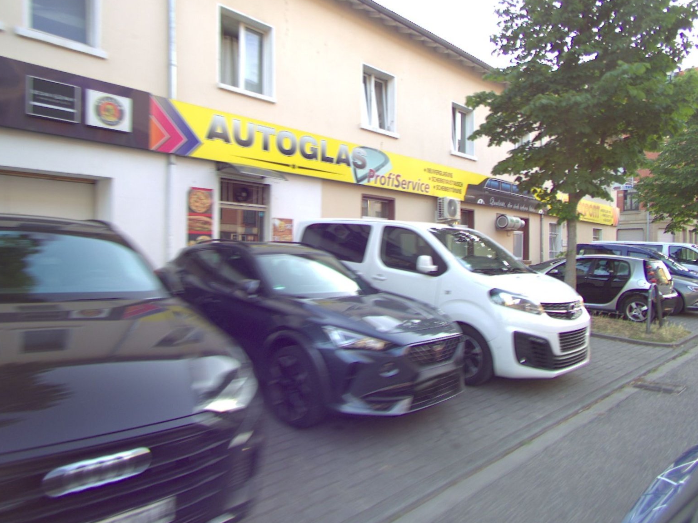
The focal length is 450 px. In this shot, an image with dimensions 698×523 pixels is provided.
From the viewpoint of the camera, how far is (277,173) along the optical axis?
9505mm

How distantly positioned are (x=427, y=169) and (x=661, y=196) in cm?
1278

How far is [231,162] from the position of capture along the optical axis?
8.82 m

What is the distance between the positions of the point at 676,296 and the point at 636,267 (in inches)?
40.6

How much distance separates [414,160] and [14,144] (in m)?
10.1

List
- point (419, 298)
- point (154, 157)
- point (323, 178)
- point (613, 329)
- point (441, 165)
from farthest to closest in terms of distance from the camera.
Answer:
point (441, 165) > point (323, 178) > point (613, 329) > point (154, 157) > point (419, 298)

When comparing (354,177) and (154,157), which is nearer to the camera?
(154,157)

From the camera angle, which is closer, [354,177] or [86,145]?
[86,145]

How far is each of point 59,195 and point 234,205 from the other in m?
3.41

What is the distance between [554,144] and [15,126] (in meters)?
9.86

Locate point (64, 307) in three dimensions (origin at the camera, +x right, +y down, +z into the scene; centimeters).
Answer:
(-156, 24, 235)

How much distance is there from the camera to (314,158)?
10905mm

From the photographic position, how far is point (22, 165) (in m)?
6.76

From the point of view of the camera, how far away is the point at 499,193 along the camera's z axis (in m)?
17.2

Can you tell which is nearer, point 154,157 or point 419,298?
point 419,298

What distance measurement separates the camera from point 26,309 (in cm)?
226

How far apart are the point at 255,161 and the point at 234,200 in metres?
0.94

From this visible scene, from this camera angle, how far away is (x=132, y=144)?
7817 millimetres

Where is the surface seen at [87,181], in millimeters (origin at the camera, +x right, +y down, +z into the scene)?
(-4964, -1460, 8126)

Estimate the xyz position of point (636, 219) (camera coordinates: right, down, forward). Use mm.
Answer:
(24694, -3495, 41234)

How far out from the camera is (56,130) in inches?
275

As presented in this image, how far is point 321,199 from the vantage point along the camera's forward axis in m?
11.3

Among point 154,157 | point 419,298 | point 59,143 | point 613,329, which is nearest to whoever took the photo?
point 419,298
